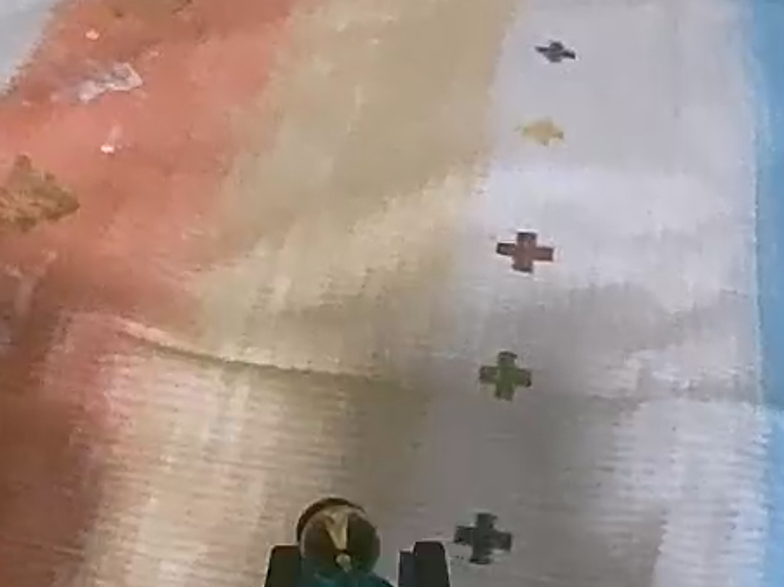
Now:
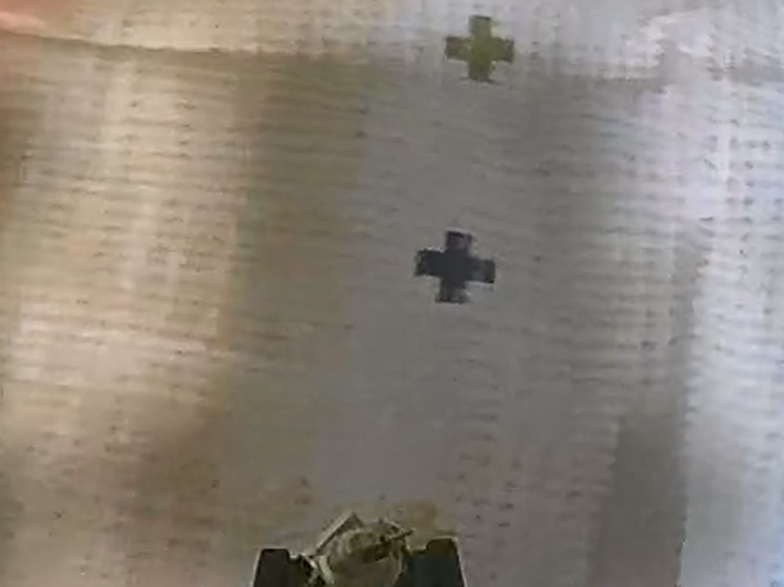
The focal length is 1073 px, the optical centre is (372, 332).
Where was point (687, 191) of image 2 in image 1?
[652, 481]
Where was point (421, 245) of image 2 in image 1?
[458, 522]
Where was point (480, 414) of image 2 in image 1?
out of view
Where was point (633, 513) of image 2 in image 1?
out of view
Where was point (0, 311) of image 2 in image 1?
[147, 554]
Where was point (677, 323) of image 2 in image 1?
[641, 578]
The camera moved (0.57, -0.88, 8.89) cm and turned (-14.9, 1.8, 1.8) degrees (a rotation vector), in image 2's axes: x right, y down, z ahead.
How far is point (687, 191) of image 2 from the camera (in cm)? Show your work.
In image 1: (652, 481)
Lens distortion: too large to triangulate
Estimated depth ≈ 22.6 cm
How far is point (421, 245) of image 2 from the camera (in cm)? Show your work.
In image 1: (458, 522)
Lens distortion: small
Corrected for the turn = (458, 522) rotated by (14.9, -1.8, -1.8) degrees = (425, 238)
Parallax in y = 238 - 245 = -7 px, too small to triangulate
Estimated depth ≈ 22.7 cm
